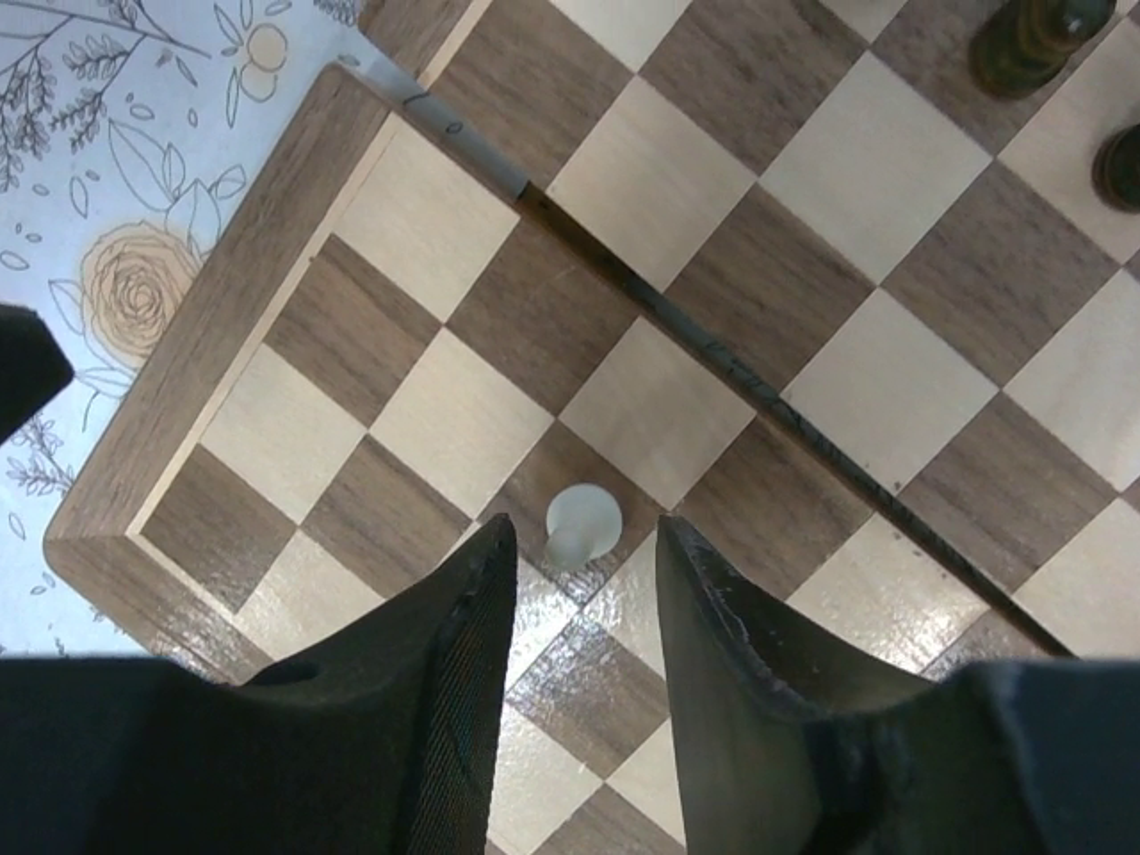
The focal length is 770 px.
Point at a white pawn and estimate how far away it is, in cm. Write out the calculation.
Location: (581, 508)
Endpoints: (584, 483), (584, 563)
Size in pixels = 563 - 483 = 80 px
True size: about 1.7 cm
Depth = focal length * true size / size in pixels = 770 * 1.7 / 80 = 16.4 cm
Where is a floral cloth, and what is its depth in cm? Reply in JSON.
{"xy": [57, 129], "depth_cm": 19.6}
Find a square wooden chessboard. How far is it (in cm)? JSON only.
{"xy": [403, 374], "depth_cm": 16.5}
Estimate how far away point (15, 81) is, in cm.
19.5
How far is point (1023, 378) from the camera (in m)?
0.14
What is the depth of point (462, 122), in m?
0.16
